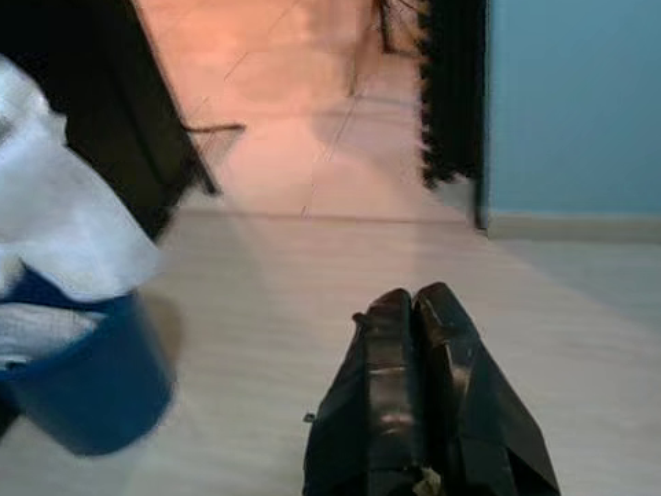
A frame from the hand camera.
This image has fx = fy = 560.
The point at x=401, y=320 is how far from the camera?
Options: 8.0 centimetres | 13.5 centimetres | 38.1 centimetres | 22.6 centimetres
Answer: 8.0 centimetres
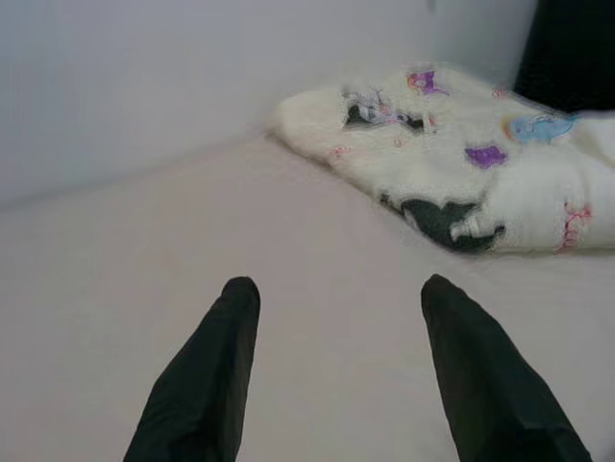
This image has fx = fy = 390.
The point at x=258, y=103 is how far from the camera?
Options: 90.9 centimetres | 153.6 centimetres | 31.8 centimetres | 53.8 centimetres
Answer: 90.9 centimetres
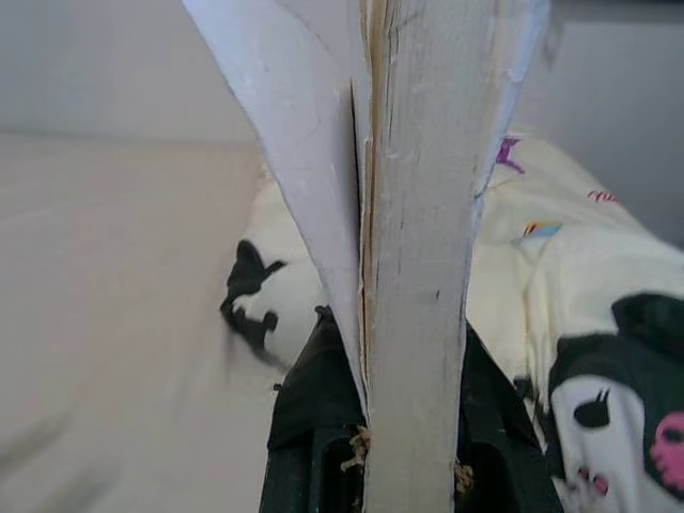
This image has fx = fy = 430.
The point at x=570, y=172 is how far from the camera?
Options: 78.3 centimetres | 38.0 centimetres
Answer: 78.3 centimetres
